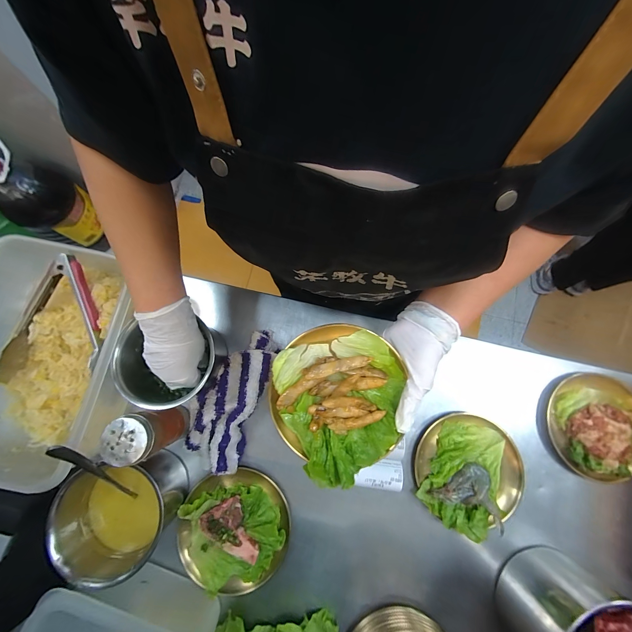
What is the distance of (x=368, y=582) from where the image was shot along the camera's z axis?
1.389 feet

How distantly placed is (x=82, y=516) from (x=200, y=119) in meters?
0.50

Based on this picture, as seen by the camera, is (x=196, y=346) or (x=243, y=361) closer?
(x=196, y=346)

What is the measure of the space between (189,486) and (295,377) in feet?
0.92

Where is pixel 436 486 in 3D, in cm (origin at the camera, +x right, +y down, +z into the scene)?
(18.6, 26.4, 41.5)

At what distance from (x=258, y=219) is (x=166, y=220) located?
0.597ft

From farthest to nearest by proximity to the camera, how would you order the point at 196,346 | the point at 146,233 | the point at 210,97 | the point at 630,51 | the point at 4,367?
the point at 4,367 > the point at 196,346 > the point at 146,233 > the point at 210,97 > the point at 630,51

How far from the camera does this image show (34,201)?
1.04m

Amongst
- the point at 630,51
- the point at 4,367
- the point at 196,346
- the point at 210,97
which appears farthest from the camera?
the point at 4,367

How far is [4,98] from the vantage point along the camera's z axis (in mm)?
954

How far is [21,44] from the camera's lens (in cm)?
70.3

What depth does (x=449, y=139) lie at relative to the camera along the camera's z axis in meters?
0.15

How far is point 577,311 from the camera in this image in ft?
4.51

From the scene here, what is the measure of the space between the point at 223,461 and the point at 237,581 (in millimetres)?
169

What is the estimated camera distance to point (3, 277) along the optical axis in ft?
1.35

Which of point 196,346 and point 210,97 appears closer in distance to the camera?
point 210,97

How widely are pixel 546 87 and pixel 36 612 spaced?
2.094 feet

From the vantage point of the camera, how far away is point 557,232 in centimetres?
28.6

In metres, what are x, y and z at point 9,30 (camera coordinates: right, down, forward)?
(-0.777, -0.724, 0.678)

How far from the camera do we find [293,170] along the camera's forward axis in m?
0.17

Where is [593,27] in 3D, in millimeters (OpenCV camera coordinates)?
(119, -123, 114)

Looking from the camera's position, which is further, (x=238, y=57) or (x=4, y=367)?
(x=4, y=367)

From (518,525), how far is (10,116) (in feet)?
6.07
